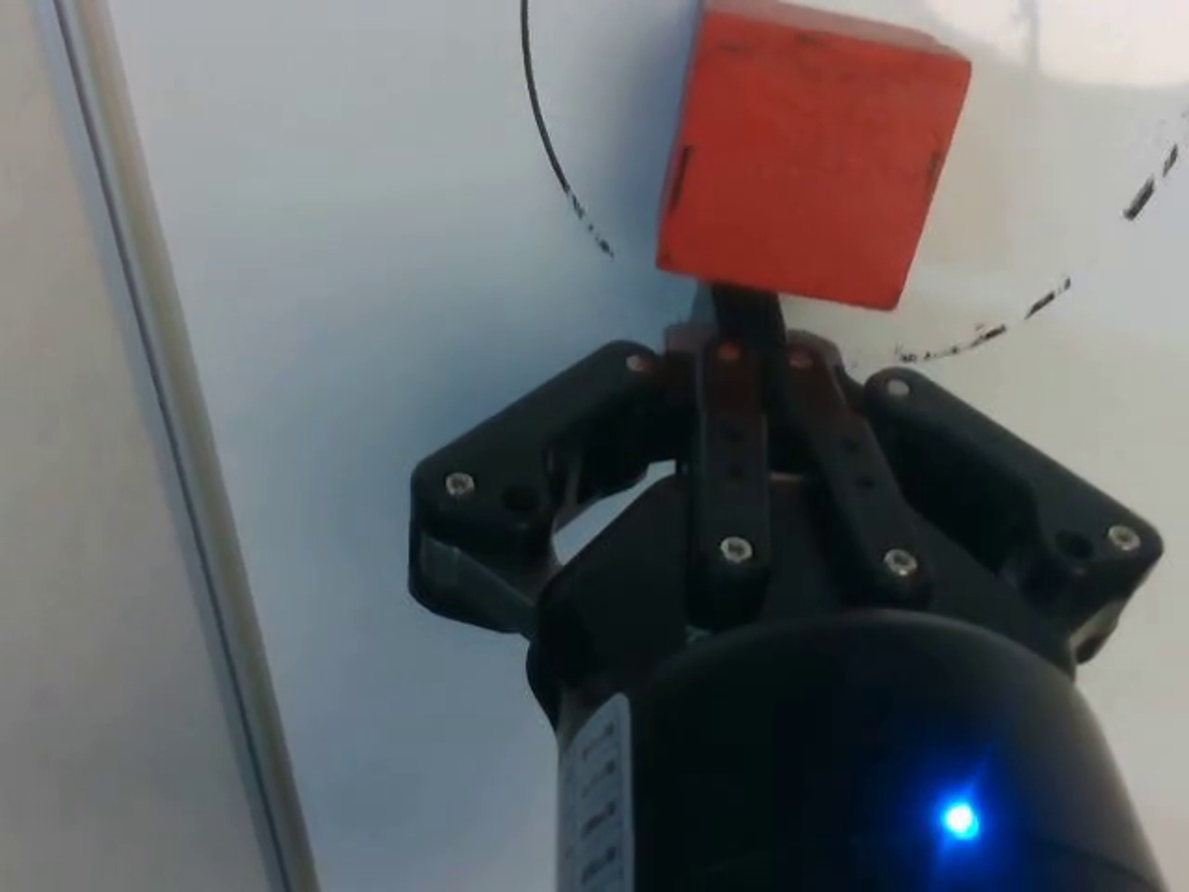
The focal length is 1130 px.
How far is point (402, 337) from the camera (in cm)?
29.8
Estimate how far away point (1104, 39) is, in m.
0.251
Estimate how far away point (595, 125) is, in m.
0.268
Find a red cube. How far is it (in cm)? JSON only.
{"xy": [820, 119], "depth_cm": 20.1}
